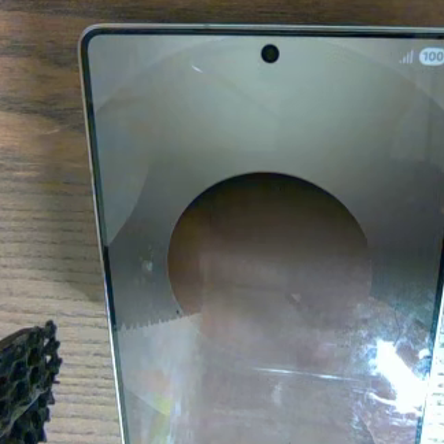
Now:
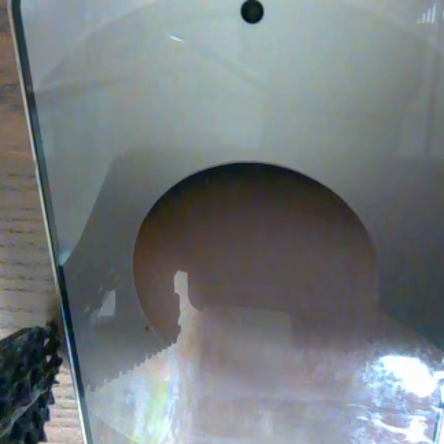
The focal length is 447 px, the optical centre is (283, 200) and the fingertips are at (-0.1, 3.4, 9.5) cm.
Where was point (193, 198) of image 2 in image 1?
[219, 201]
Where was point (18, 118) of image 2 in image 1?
[76, 136]
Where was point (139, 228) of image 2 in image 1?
[174, 225]
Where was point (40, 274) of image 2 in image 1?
[85, 267]
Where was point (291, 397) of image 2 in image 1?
[298, 372]
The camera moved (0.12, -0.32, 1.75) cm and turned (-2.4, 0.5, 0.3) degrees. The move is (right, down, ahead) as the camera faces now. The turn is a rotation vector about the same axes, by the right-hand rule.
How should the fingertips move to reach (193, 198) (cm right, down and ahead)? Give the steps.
Match in image 1: (219, 201)
Lens distortion: small
With the camera's turn undone = (219, 201) rotated by (2.4, -0.5, -0.3) degrees = (215, 183)
Disparity in x = 215 - 193 = 22 px
Pixels from centre = 215 - 283 = -68 px
Depth = (focal length · move right - pixels from centre · move ahead) / disparity = (447 · 0.12 - (-68) · 1.75) / 22 = (53.64 - (-119)) / 22 = 172.64 / 22 = 7.8 cm
Right of the camera = (x - centre x) · depth / focal length = (193 - 283) · 7.8 / 447 = -1.6 cm
Down from the camera = (y - centre y) · depth / focal length = (198 - 200) · 7.8 / 447 = 0.0 cm
From the fingertips = (right, down, depth) - fingertips = (-1.6, 0.0, 7.8) - (-0.1, 3.4, 9.5) = (-1.5, -3.4, -1.7) cm
Would the fingertips close on that exact spot? no
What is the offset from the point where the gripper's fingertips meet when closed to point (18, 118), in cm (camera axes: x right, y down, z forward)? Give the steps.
Match in image 1: (76, 136)
Lens distortion: small
With the camera's turn undone = (76, 136) rotated by (2.4, -0.5, -0.3) degrees = (69, 118)
Disparity in x = 69 - 18 = 51 px
Pixels from centre = 69 - 283 = -214 px
Depth = (focal length · move right - pixels from centre · move ahead) / disparity = (447 · 0.12 - (-214) · 1.75) / 51 = (53.64 - (-374.5)) / 51 = 428.14 / 51 = 8.4 cm
Right of the camera = (x - centre x) · depth / focal length = (18 - 283) · 8.4 / 447 = -5.0 cm
Down from the camera = (y - centre y) · depth / focal length = (118 - 200) · 8.4 / 447 = -1.5 cm
From the fingertips = (right, down, depth) - fingertips = (-5.0, -1.5, 8.4) - (-0.1, 3.4, 9.5) = (-4.9, -4.9, -1.1) cm
Would the fingertips close on that exact spot? no
